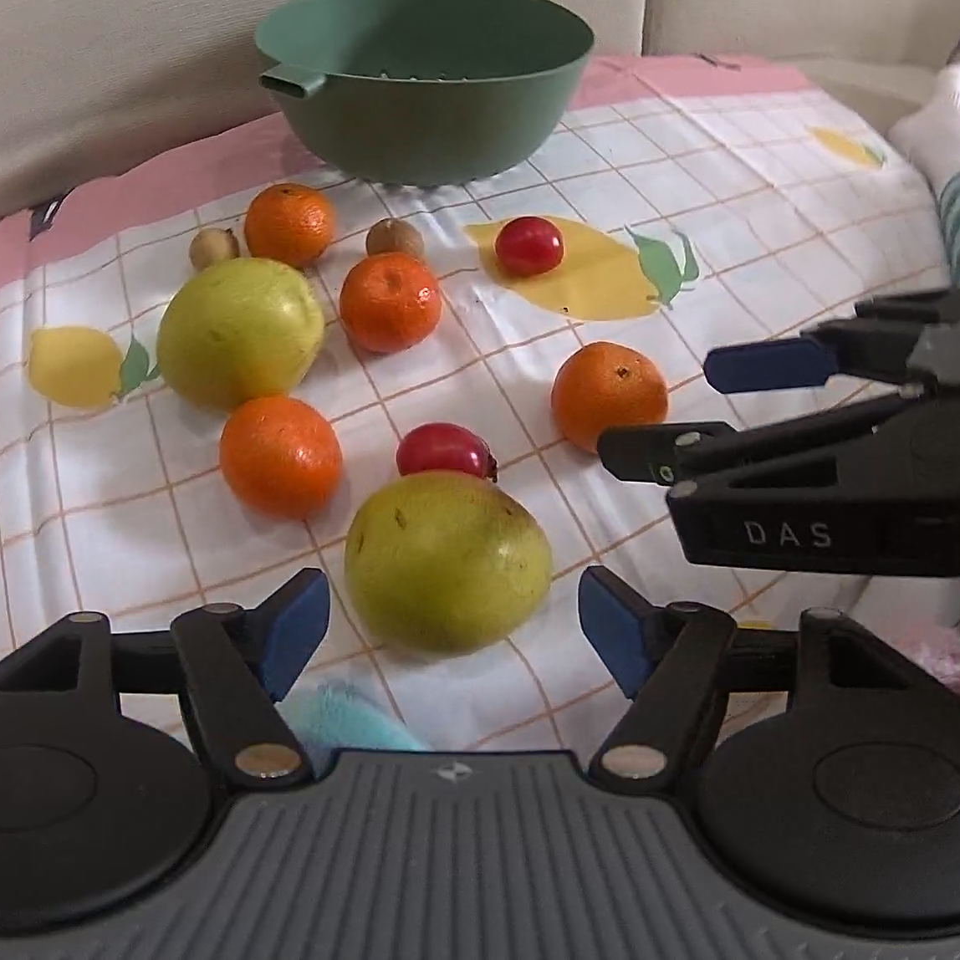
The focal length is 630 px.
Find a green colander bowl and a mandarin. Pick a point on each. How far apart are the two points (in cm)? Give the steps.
Green colander bowl: pixel (426, 90), depth ≈ 24.3 cm
Mandarin: pixel (610, 394), depth ≈ 23.3 cm
Difference in the image plane ≈ 15.2 cm
Depth difference = 24.3 − 23.3 = 1.0 cm
Straight-line distance = √(difference in the image plane² + depth difference²) = √(15.2² + 1.0²) = 15.2 cm
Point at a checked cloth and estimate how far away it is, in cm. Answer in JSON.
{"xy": [742, 223], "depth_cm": 33.3}
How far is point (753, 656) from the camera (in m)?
0.09
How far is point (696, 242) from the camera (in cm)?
32.1
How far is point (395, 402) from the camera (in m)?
0.26
